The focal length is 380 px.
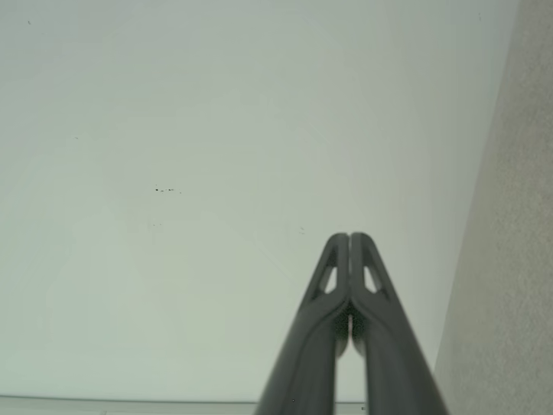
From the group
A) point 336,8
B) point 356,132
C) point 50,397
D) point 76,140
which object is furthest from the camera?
point 50,397

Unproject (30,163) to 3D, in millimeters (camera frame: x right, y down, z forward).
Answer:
(-370, -66, 637)

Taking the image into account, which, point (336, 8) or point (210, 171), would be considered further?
point (210, 171)

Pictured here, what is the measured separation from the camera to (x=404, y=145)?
20.81 inches

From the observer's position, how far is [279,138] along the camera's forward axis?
556 millimetres

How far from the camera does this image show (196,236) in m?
0.665

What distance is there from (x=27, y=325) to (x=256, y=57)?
69.8 centimetres

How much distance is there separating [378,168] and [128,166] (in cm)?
38.0

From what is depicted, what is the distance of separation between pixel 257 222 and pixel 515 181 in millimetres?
437

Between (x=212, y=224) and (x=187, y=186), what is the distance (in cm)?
7.6

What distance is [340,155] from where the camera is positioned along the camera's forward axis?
550mm

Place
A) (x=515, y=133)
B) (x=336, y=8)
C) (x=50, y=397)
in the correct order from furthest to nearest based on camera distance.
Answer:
(x=50, y=397) → (x=336, y=8) → (x=515, y=133)

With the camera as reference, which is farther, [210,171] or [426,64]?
[210,171]

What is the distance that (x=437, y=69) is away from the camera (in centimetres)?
47.4

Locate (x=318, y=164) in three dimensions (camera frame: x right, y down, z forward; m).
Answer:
(0.064, -0.065, 0.562)

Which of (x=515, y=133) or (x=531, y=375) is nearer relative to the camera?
(x=531, y=375)

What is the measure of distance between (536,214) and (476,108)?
1.060 ft

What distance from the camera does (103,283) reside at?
28.73 inches

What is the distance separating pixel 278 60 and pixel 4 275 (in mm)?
637

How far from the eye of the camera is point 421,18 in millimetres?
454

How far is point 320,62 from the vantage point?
19.62 inches

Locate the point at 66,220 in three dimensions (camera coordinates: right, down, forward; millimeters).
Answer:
(-340, 22, 677)

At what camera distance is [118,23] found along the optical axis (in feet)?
1.720
